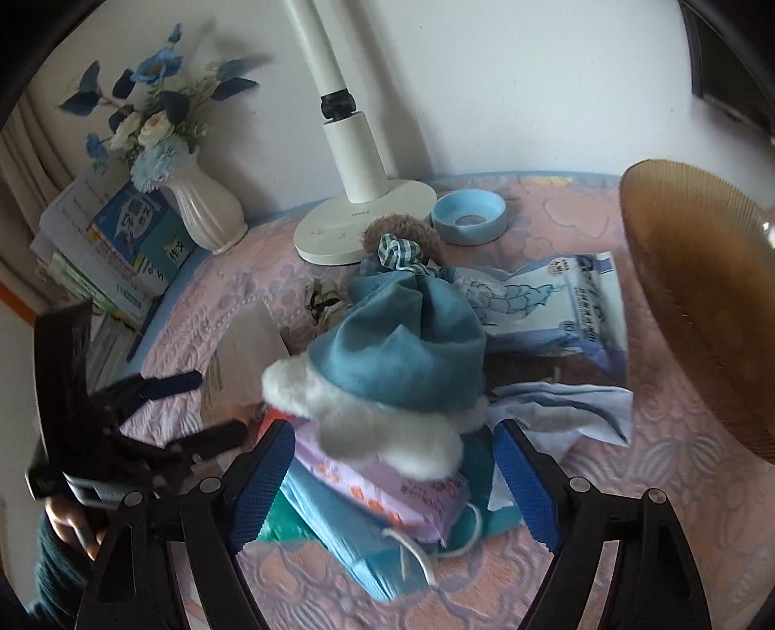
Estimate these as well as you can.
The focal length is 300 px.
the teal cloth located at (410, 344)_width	6 centimetres
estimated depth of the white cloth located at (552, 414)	12 centimetres
